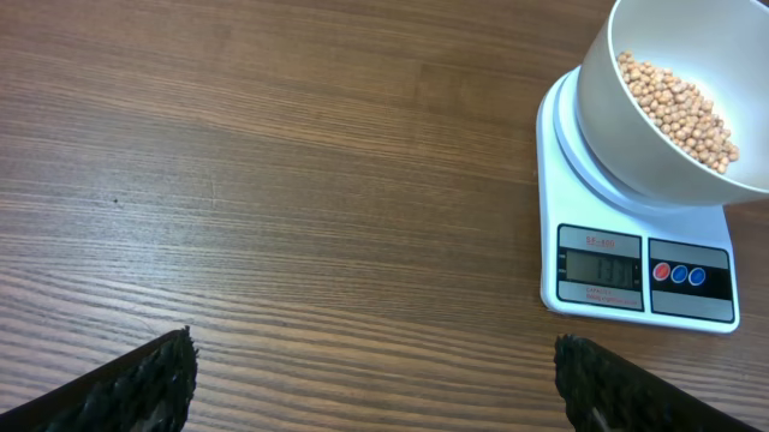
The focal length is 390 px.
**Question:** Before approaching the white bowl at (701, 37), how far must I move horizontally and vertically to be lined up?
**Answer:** Move 24.4 cm to the right and 6.5 cm up.

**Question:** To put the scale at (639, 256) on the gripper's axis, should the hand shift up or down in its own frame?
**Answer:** For pointing at the scale at (639, 256), the required vertical shift in the gripper frame is down.

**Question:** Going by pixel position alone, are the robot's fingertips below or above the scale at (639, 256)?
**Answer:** The robot's fingertips appear below the scale at (639, 256) in the picture.

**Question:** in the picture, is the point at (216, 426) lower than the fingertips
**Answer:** Yes.

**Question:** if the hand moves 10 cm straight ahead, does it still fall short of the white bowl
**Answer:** Yes.

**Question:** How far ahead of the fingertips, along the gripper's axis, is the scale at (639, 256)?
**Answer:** It's 17.1 cm.

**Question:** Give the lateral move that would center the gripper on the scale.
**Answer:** That's 18.6 cm to the right.

